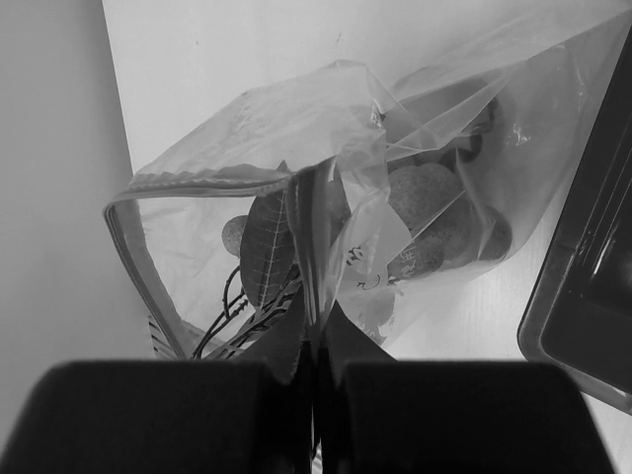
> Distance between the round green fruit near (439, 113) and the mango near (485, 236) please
~9.1 centimetres
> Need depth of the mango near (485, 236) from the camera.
~26.0 centimetres
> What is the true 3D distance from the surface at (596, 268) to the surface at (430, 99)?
~15.9 centimetres
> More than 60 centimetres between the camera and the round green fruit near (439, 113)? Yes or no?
no
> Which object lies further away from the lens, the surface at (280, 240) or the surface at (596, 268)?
the surface at (596, 268)
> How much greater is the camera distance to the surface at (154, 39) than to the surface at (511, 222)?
~26.0 centimetres
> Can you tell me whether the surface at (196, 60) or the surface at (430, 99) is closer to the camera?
the surface at (430, 99)
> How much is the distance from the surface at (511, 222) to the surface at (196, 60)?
~41.7 centimetres
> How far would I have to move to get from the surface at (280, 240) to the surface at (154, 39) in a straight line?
~49.4 centimetres
